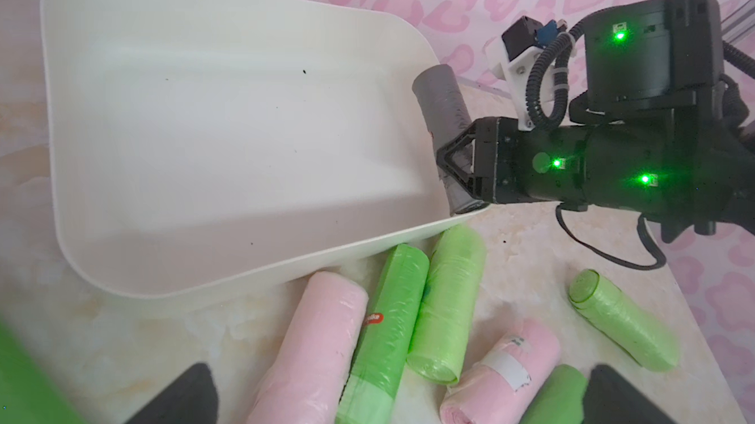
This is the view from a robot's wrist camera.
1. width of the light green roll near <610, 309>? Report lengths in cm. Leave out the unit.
4.9
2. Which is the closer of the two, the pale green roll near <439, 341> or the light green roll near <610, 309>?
pale green roll
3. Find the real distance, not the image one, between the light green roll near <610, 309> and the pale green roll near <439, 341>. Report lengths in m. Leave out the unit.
0.258
